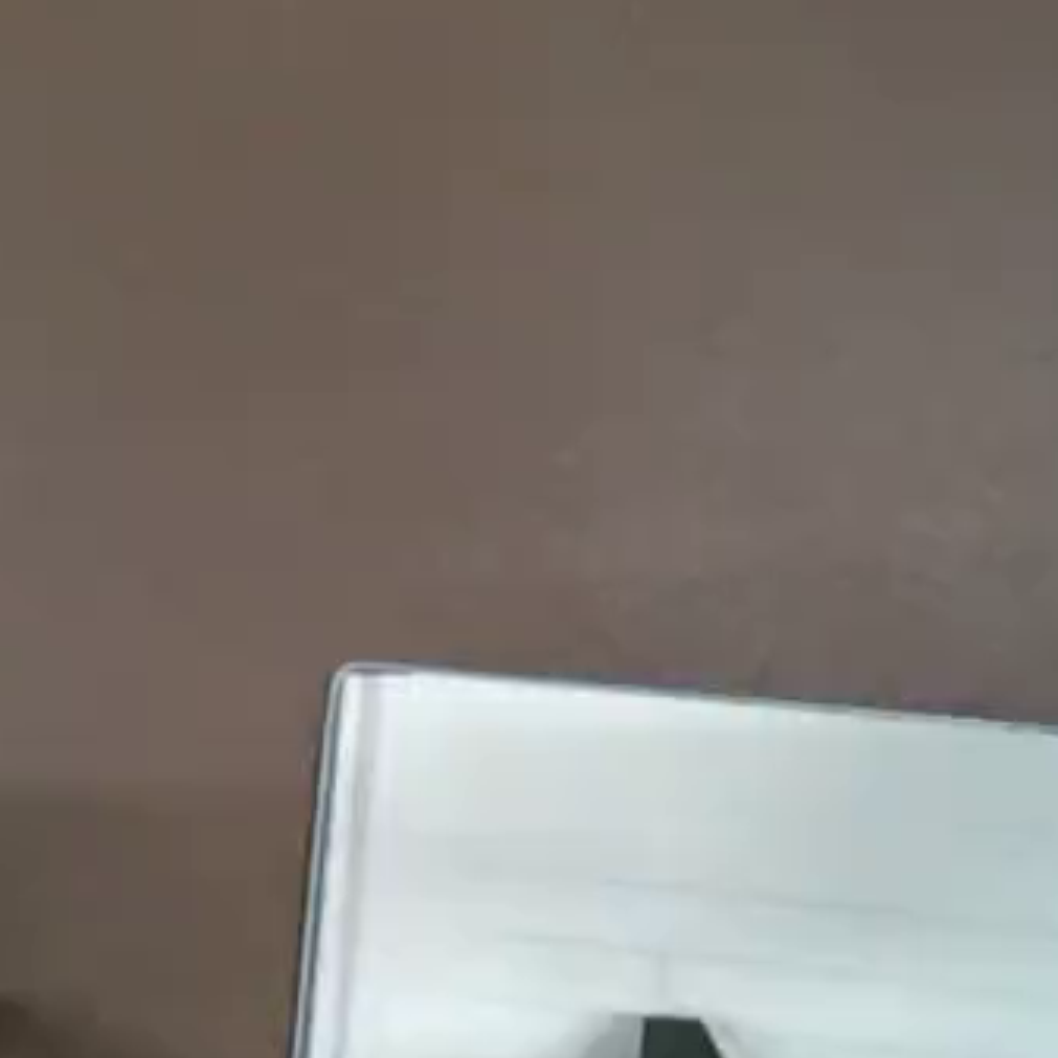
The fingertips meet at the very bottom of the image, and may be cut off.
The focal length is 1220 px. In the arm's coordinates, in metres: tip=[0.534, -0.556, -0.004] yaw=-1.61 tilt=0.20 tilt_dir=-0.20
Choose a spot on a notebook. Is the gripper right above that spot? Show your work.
Notebook: at (1015, 968)
Going straight down, the gripper lands at: (289, 1033)
Offset right in the picture ≈ 0.089 m
Offset up in the picture ≈ 0.010 m
Picture right, in the arm's axes = (cos(yaw), sin(yaw)) = (cos(-1.61), sin(-1.61)) = (-0.039, -0.999)
Picture up, in the arm's axes = (-sin(yaw), cos(yaw)) = (0.999, -0.039)
Move = offset right × picture right + offset up × picture up = 0.089 × (-0.039, -0.999) + 0.010 × (0.999, -0.039) = (0.007, -0.089) m
New position = tip + move = (0.534, -0.556) + (0.007, -0.089) = (0.541, -0.645) m
Length of the move = √(0.007² + (-0.089)²) = 0.089 m
Lined up (within 0.02 m)? 0.089 ≥ 0.02, so no
